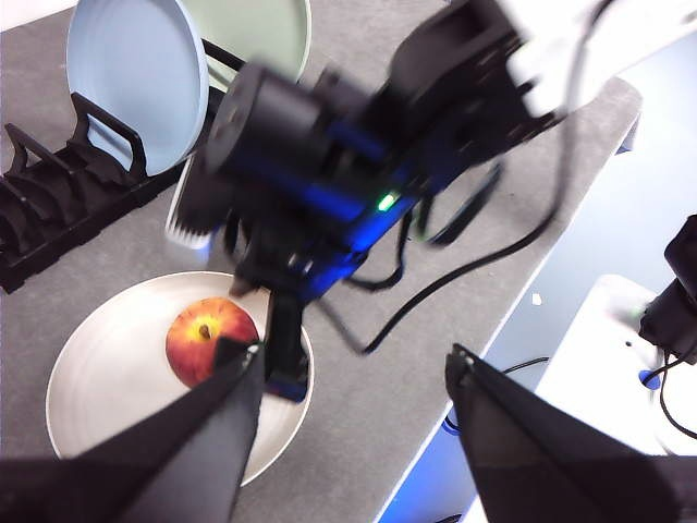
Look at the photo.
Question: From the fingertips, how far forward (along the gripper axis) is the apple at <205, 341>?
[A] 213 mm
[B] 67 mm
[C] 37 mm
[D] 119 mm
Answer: [A]

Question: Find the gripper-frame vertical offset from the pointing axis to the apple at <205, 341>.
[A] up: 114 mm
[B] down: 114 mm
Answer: [B]

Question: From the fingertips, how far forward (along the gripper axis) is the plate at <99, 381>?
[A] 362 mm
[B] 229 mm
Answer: [B]

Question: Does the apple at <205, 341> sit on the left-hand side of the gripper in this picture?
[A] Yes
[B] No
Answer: [A]

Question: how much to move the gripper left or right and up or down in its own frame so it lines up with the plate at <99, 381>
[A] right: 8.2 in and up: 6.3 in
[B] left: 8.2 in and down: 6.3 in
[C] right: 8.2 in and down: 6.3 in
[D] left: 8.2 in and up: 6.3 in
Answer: [B]

